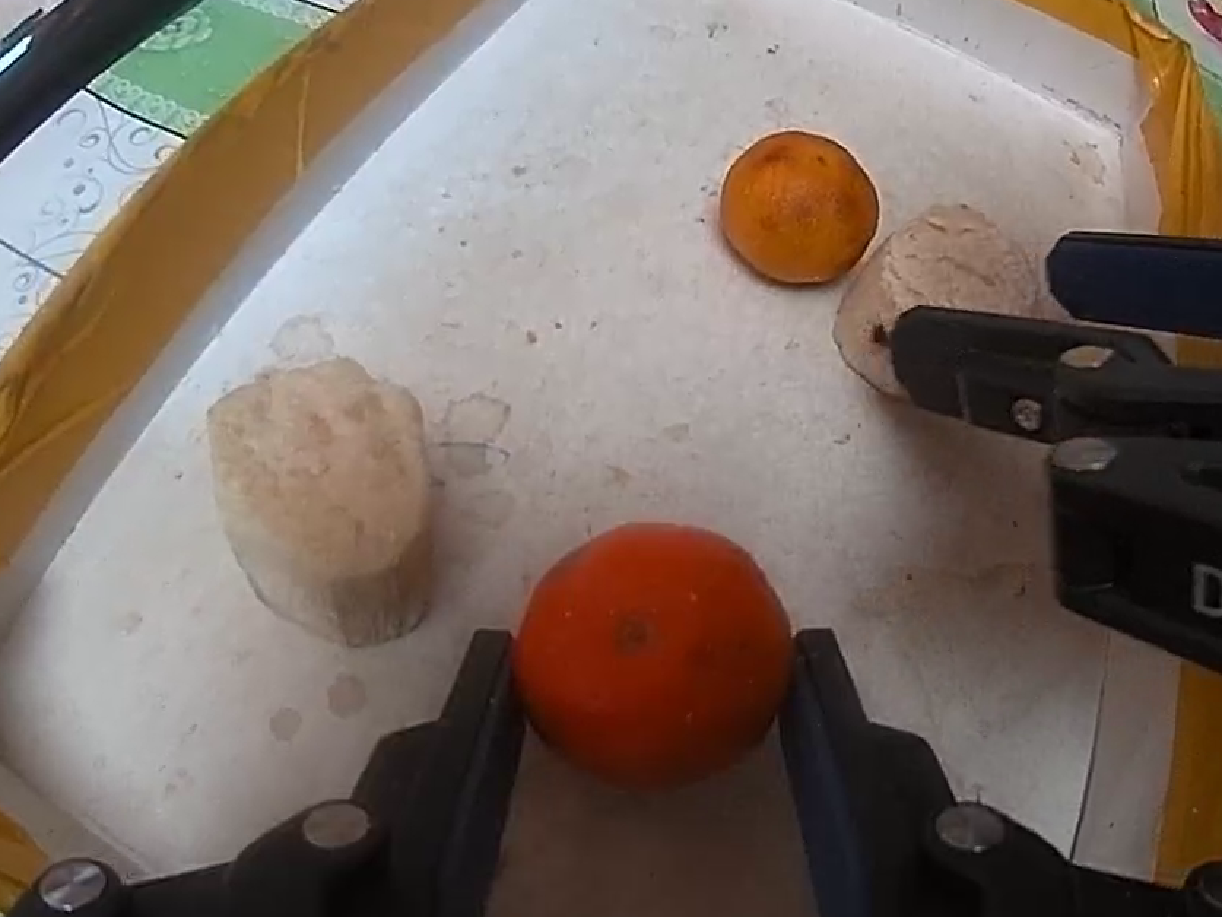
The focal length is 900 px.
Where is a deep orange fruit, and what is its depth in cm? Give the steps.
Location: (657, 640)
Edge pixels: (539, 731), (767, 579)
Size in the image = √((767 - 539)² + (731 - 579)²) = 274 px
Actual size ≈ 3.4 cm
Depth = focal length · actual size / size in the image = 900 · 3.4 / 274 = 11.2 cm
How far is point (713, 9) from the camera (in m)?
0.237
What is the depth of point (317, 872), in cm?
6.9
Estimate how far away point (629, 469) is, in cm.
15.7
